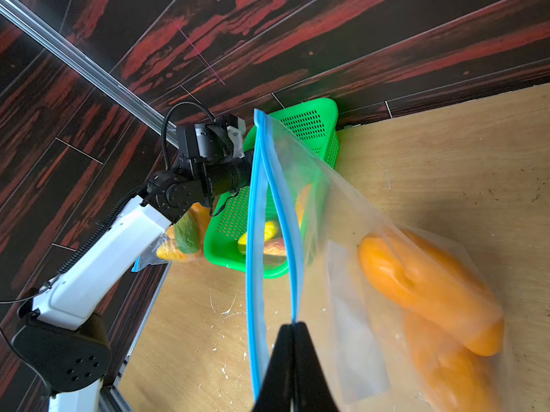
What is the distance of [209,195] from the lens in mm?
406

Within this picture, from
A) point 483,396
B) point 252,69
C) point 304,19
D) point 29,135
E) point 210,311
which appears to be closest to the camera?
point 483,396

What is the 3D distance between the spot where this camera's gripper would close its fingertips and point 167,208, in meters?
0.32

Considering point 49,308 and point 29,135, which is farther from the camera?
point 29,135

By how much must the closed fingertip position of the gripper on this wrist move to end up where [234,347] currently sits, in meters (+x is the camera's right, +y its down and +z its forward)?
(-0.086, 0.217, 0.377)

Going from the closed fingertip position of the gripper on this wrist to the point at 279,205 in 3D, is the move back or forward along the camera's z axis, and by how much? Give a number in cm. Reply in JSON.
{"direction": "forward", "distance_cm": 1.9}

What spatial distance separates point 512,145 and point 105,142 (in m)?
0.95

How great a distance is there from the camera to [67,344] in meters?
0.31

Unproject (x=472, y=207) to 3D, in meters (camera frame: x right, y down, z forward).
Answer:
(0.293, 0.002, 0.325)

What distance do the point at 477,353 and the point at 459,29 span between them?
39.3cm

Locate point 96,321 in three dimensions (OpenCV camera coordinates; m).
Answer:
(-0.255, 0.155, 0.346)

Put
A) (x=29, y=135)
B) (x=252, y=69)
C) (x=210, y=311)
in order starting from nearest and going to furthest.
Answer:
1. (x=252, y=69)
2. (x=210, y=311)
3. (x=29, y=135)

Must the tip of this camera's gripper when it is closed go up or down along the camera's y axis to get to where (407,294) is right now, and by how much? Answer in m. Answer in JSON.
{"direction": "down", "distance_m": 0.039}

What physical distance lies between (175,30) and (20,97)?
1.438 feet

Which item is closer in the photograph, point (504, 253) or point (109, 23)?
point (504, 253)

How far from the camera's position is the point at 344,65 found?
41.9 cm

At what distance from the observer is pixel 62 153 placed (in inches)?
25.39

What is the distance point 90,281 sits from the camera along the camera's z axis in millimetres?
318

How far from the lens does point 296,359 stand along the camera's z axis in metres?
0.07

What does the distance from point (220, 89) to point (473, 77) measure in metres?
0.52

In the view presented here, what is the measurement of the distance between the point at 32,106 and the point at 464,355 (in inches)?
37.51

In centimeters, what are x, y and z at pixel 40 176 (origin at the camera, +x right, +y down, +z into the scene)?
(-59.0, -6.8, 61.5)

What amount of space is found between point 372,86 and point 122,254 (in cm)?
50.1

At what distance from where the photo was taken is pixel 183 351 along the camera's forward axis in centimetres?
55.6

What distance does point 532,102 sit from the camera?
33.2 cm

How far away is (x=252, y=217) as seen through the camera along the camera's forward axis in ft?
0.42

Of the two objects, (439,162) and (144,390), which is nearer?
(439,162)
